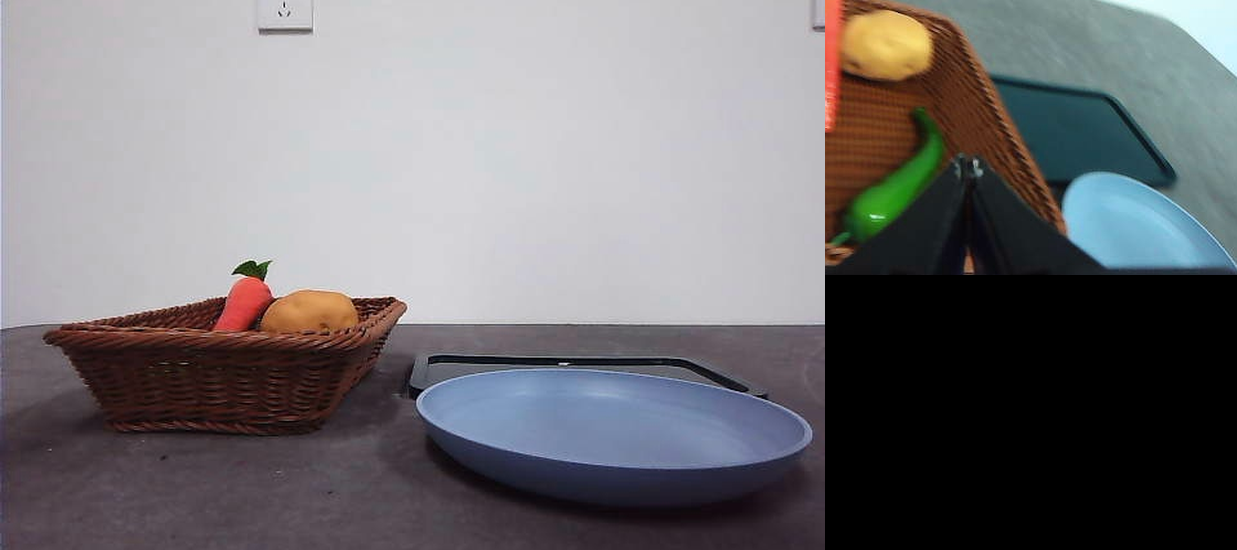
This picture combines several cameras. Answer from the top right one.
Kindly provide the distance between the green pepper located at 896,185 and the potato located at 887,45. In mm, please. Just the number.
140
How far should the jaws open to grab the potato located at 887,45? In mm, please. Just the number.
84
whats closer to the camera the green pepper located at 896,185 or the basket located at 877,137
green pepper
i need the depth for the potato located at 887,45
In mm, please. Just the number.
437
